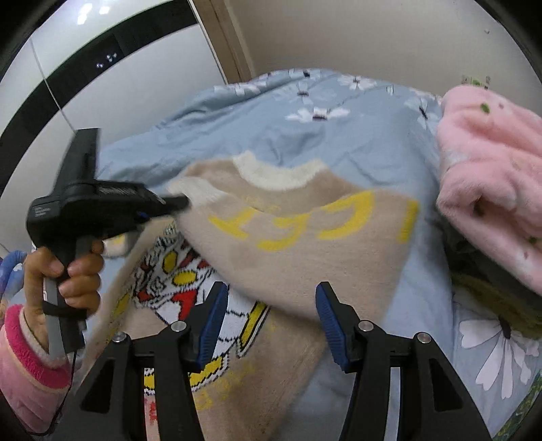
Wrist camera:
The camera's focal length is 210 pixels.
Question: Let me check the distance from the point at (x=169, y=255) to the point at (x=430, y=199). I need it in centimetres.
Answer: 33.2 centimetres

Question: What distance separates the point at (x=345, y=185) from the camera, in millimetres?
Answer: 229 millimetres

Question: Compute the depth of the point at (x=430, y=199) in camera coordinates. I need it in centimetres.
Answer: 19.7 centimetres

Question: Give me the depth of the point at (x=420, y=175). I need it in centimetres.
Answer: 22.0 centimetres

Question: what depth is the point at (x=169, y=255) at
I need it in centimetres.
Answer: 23.8 centimetres

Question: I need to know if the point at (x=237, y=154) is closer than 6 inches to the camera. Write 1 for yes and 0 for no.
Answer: 0

